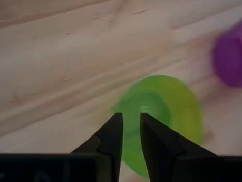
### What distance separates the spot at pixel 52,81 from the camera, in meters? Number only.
0.197

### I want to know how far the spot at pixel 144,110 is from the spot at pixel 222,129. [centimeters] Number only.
15.0

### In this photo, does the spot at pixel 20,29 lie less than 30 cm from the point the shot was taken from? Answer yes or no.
Yes.

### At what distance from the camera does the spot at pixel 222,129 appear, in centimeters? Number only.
28.6

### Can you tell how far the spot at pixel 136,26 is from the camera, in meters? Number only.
0.240

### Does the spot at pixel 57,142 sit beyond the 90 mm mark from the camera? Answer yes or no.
Yes.

